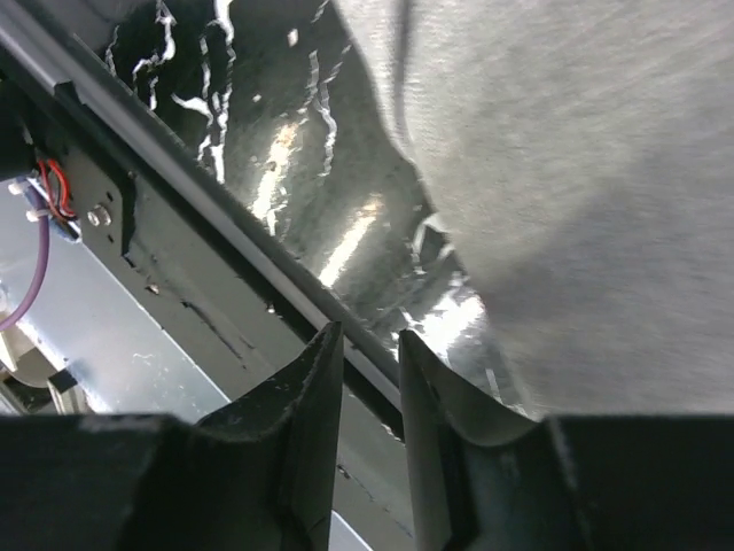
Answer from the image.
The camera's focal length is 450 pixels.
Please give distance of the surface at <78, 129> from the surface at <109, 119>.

About 2.3 centimetres.

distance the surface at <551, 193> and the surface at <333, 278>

About 9.9 centimetres.

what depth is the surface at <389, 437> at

About 22.6 centimetres.

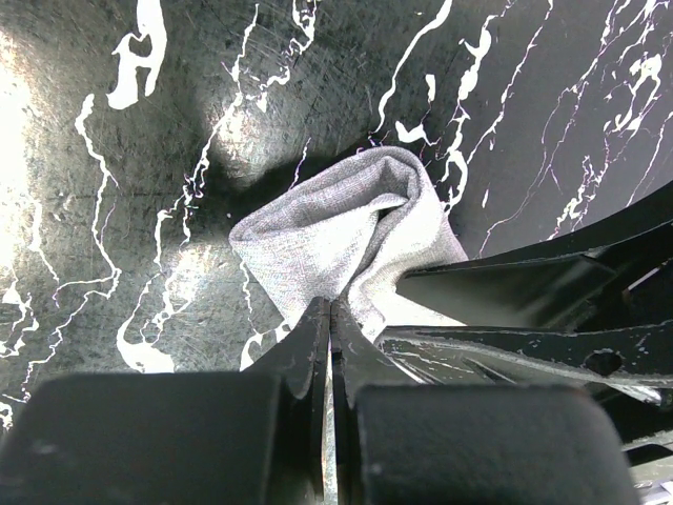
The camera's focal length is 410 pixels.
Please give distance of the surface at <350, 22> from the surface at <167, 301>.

About 13.1 centimetres.

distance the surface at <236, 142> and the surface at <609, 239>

About 14.2 centimetres.

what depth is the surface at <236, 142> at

About 15.3 centimetres.

